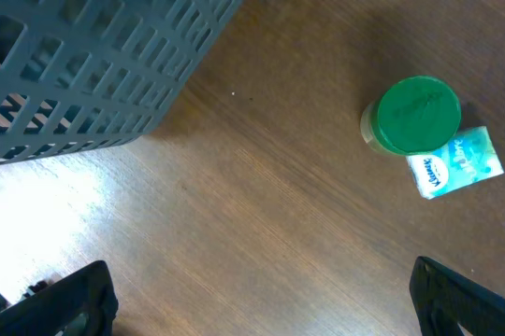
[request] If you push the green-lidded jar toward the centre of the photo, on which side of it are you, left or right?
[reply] Right
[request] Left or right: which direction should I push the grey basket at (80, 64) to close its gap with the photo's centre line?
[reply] Right
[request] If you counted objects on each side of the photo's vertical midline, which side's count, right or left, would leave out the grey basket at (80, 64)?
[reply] Right
